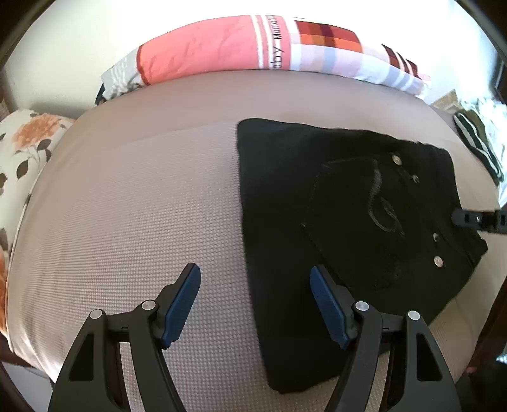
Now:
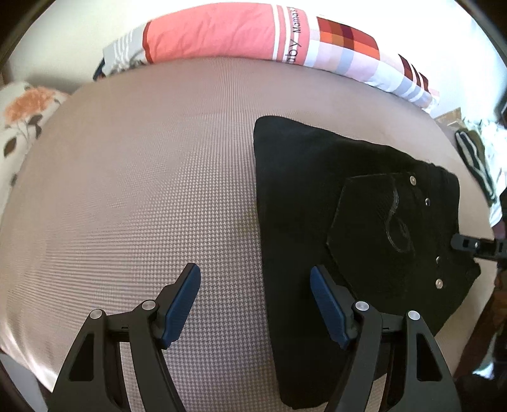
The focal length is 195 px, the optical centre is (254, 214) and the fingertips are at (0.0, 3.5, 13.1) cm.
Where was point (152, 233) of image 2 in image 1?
[152, 235]
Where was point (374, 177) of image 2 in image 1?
[351, 161]
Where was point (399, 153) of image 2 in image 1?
[379, 135]
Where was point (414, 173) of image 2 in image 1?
[398, 153]
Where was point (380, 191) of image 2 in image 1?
[360, 174]
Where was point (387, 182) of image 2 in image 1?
[367, 164]
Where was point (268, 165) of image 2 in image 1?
[247, 164]
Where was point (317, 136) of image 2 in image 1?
[289, 131]
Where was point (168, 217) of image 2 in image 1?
[166, 220]
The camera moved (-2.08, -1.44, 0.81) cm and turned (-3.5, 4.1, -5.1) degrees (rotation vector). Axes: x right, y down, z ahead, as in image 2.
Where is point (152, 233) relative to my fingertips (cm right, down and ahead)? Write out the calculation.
Match in image 1: (152, 235)
Lens distortion: too large to triangulate
Depth by eye ≈ 14.3 cm
Right of the camera ≈ -8.3 cm
Down from the camera ≈ 1.6 cm
Offset = (right, down, depth) - fingertips = (-8.3, 1.6, 14.3) - (0.0, 3.5, 13.1) = (-8.3, -1.9, 1.2) cm
Between the fingers? no
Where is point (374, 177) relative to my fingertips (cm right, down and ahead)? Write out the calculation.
Match in image 1: (351, 161)
Lens distortion: too large to triangulate
Depth by eye ≈ 13.9 cm
Right of the camera ≈ 10.1 cm
Down from the camera ≈ -3.0 cm
Offset = (right, down, depth) - fingertips = (10.1, -3.0, 13.9) - (0.0, 3.5, 13.1) = (10.1, -6.5, 0.8) cm
Between the fingers? no
